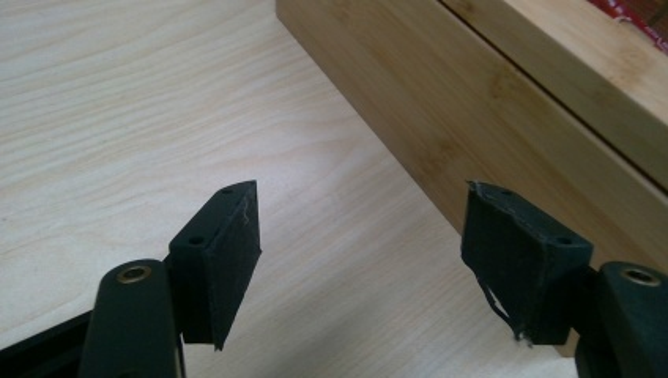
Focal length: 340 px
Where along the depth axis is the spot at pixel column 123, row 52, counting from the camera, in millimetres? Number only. 184
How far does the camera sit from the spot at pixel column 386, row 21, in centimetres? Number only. 13.3
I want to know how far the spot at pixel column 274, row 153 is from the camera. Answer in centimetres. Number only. 16.3
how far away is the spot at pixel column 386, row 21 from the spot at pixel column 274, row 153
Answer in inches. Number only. 3.0
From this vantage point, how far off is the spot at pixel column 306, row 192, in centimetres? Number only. 15.4
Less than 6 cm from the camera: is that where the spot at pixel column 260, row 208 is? nope
